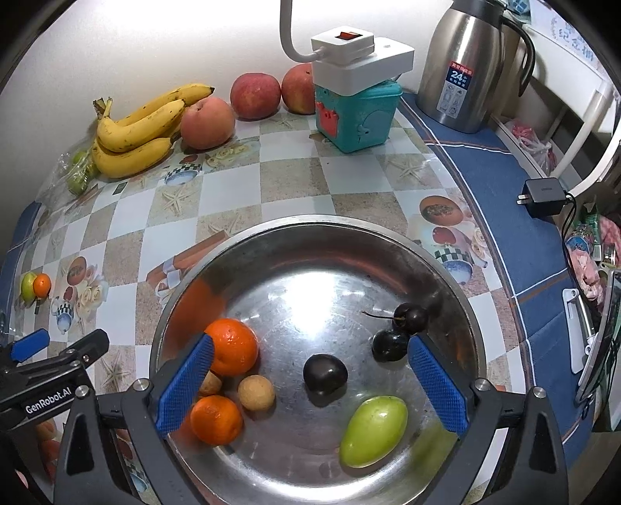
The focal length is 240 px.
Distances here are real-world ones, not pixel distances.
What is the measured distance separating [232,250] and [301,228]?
0.176ft

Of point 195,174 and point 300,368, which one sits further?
point 195,174

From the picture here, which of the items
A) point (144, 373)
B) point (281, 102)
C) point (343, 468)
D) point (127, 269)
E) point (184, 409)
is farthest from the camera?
point (281, 102)

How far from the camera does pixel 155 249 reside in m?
0.20

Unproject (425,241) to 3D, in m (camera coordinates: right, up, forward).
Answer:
(0.107, 0.024, 0.199)

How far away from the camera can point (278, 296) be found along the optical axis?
0.599ft

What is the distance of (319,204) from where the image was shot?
8.51 inches

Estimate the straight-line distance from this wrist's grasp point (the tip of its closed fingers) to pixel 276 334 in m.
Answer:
0.05

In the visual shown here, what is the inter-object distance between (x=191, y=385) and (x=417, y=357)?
0.10 m

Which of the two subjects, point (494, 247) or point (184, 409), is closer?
point (184, 409)

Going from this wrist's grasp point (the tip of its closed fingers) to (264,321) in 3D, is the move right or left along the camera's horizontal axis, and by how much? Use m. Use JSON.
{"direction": "left", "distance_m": 0.035}

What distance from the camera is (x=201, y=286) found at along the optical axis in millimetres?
161

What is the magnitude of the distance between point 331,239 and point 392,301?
0.07 meters

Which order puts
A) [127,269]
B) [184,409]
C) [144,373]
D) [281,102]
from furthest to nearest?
[281,102] → [127,269] → [144,373] → [184,409]

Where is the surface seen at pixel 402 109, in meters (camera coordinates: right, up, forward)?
(0.151, 0.255, 0.304)

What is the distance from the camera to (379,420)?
115 millimetres

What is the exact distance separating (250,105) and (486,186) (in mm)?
331

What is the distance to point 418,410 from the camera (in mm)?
141

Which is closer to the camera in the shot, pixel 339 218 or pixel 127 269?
pixel 339 218

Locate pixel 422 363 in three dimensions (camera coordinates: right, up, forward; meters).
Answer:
(0.050, -0.042, 0.089)

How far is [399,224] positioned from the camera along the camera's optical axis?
0.679 ft

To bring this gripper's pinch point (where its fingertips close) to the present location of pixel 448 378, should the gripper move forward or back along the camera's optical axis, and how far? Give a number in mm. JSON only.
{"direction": "back", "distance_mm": 60}

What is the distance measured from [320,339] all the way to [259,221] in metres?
0.12

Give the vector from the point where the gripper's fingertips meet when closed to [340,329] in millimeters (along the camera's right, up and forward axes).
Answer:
(23, -10, 43)

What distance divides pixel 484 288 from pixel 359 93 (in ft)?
0.71

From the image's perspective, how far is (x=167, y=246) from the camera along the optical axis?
0.667 feet

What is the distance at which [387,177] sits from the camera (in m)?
0.23
